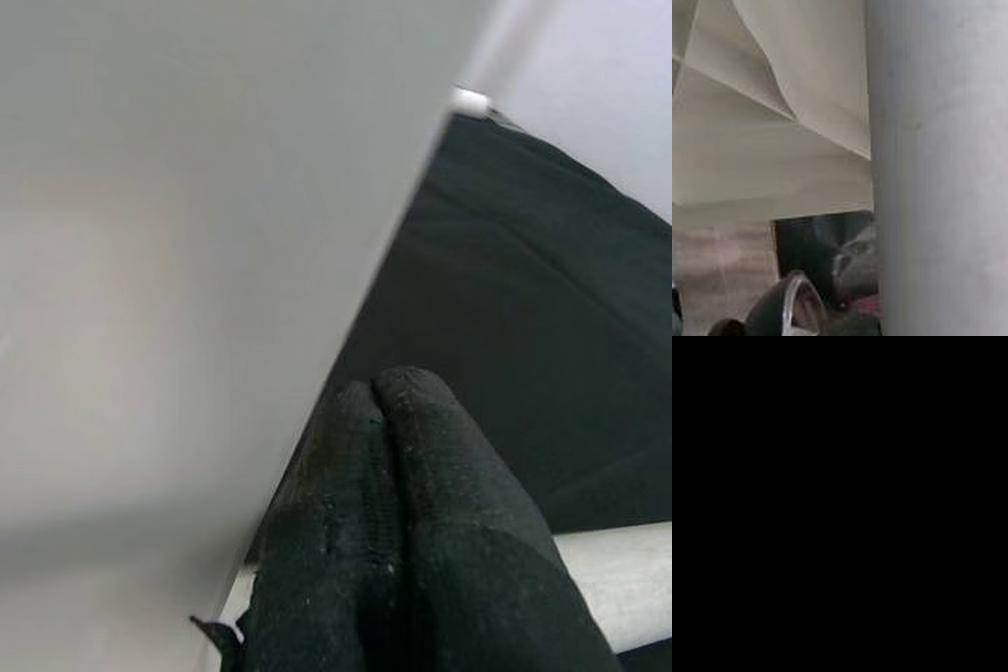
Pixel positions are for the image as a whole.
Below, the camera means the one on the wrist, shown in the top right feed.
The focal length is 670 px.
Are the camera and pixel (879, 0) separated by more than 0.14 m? No.
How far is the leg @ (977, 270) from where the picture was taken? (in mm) 79 mm.
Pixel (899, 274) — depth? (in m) 0.085 m.
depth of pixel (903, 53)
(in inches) 3.6 in.
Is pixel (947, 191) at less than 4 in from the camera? Yes.
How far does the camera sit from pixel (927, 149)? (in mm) 84 mm.
